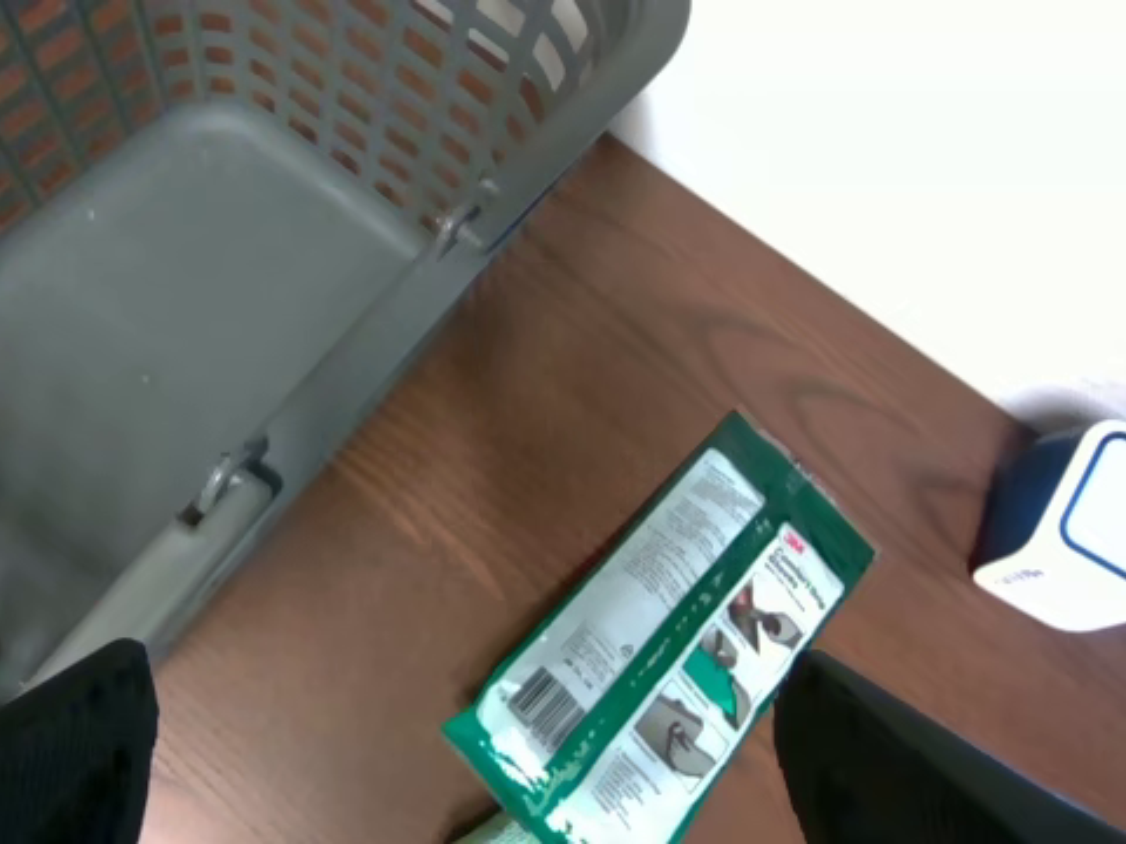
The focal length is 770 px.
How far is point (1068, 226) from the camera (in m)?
0.46
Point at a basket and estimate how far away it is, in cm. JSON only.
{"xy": [111, 223], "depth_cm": 48.6}
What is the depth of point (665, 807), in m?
0.42
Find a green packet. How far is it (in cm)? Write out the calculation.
Pixel: (606, 723)
Edge pixels: (586, 579), (751, 726)
Size in pixels = √((751 − 586)² + (726 − 579)²) = 221 px
True size ≈ 13.2 cm
Depth = focal length × true size / size in pixels = 770 × 13.2 / 221 = 46.0 cm
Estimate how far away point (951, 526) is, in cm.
54.4
